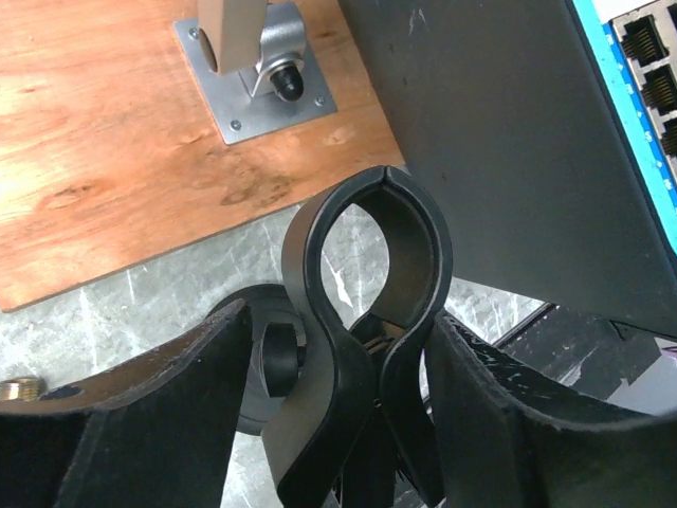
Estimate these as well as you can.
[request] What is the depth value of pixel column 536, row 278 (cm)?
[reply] Estimated at 21.7 centimeters.
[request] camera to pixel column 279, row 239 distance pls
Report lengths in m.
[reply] Looks like 0.366 meters.
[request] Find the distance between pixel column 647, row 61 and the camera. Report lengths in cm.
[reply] The camera is 11.8 centimeters from pixel column 647, row 61.
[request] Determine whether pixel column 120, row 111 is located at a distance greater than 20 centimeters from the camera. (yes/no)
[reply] yes
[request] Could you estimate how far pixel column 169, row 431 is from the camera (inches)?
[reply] It's about 3.4 inches away.
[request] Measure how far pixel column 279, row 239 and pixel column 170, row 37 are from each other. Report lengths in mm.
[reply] Best guess: 170 millimeters.
